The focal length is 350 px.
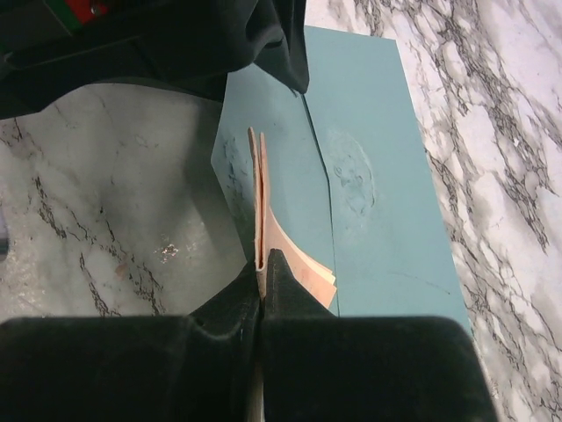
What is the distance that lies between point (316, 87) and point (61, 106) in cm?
14.5

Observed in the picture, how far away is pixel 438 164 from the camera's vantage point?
0.244 metres

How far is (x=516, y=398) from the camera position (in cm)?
21.9

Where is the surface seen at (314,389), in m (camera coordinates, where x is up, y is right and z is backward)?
(-0.015, 0.003, -0.029)

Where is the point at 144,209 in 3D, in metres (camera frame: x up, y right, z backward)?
(0.002, -0.068, -0.167)

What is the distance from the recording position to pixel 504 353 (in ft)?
0.735

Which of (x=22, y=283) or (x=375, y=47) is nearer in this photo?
(x=22, y=283)

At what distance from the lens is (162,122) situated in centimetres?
18.1

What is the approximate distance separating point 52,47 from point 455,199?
24.2 centimetres

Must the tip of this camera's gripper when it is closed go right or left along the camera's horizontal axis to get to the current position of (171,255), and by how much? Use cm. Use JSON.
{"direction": "left", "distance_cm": 4.8}

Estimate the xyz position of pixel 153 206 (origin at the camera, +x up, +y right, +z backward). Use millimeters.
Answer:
(4, -64, -169)

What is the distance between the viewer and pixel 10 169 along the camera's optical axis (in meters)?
0.151

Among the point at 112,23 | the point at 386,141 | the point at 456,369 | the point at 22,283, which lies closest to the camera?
the point at 456,369

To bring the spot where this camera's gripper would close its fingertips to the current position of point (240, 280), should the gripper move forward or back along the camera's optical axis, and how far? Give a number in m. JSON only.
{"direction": "back", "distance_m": 0.042}

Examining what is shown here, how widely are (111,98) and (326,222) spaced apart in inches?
5.22

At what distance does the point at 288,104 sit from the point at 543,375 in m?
0.249

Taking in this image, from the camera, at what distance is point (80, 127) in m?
0.166

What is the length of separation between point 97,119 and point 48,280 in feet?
0.261

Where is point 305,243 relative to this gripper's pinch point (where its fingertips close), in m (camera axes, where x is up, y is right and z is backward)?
(0.003, 0.018, -0.043)

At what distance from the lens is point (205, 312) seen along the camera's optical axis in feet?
0.268

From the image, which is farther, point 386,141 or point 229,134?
point 386,141

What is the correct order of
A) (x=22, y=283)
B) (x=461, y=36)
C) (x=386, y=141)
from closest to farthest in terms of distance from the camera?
(x=22, y=283)
(x=386, y=141)
(x=461, y=36)

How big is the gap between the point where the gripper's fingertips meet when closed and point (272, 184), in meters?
0.058

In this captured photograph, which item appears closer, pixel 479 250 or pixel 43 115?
pixel 43 115

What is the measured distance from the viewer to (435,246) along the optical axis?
22.5 cm

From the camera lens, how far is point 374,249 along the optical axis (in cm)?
20.8

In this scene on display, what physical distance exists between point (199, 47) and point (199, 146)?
119 mm
